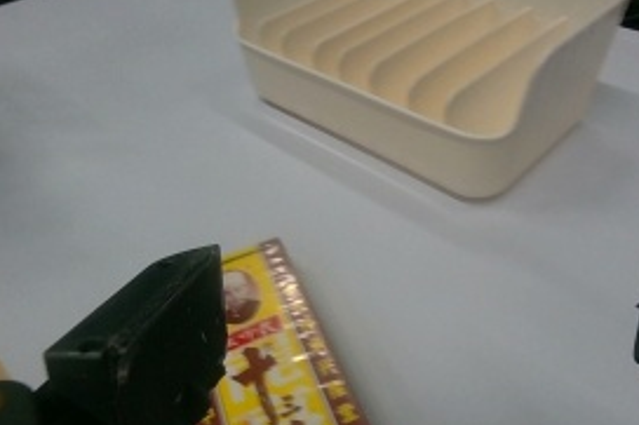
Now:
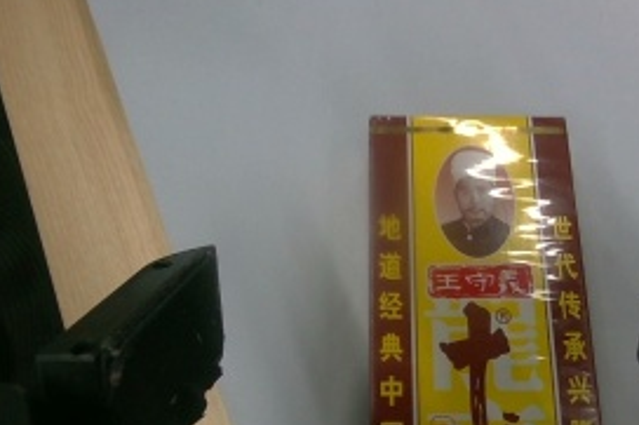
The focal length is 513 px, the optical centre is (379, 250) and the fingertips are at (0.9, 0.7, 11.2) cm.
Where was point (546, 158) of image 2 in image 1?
[274, 258]
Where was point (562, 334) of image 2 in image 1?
[307, 341]
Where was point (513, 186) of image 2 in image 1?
[257, 280]
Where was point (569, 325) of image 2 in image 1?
[310, 335]
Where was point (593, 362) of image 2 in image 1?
[331, 349]
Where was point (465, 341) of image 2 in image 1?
[248, 369]
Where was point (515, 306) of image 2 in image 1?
[274, 338]
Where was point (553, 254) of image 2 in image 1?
[291, 303]
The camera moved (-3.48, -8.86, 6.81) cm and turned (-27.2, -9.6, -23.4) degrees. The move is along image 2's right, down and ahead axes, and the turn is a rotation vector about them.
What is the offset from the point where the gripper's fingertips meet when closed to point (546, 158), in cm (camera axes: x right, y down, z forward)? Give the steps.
Match in image 1: (274, 258)
Lens distortion: small
With the camera's turn undone = (274, 258) rotated by (27.2, 9.6, 23.4) degrees = (413, -26)
Disparity in y = -26 - 158 = -184 px
Pixels from centre = -26 - 250 = -276 px
Depth = (focal length · move down - pixels from centre · move ahead) / disparity = (513 · (-8.86) - (-276) · 6.81) / (-184) = (-4545.18 - (-1879.56)) / (-184) = -2665.62 / (-184) = 14.5 cm
Right of the camera = (x - centre x) · depth / focal length = (546 - 379) · 14.5 / 513 = 4.7 cm
Down from the camera = (y - centre y) · depth / focal length = (158 - 250) · 14.5 / 513 = -2.6 cm
Offset = (right, down, depth) - fingertips = (4.7, -2.6, 14.5) - (0.9, 0.7, 11.2) = (3.8, -3.3, 3.3) cm
Between the fingers? no
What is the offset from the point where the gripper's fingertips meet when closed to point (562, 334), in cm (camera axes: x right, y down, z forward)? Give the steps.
Match in image 1: (307, 341)
Lens distortion: small
With the camera's turn undone = (307, 341) rotated by (27.2, 9.6, 23.4) degrees = (412, 79)
Disparity in y = 79 - 334 = -255 px
Pixels from centre = 79 - 250 = -171 px
Depth = (focal length · move down - pixels from centre · move ahead) / disparity = (513 · (-8.86) - (-171) · 6.81) / (-255) = (-4545.18 - (-1164.51)) / (-255) = -3380.67 / (-255) = 13.3 cm
Right of the camera = (x - centre x) · depth / focal length = (562 - 379) · 13.3 / 513 = 4.7 cm
Down from the camera = (y - centre y) · depth / focal length = (334 - 250) · 13.3 / 513 = 2.2 cm
Offset = (right, down, depth) - fingertips = (4.7, 2.2, 13.3) - (0.9, 0.7, 11.2) = (3.8, 1.5, 2.1) cm
Between the fingers? no
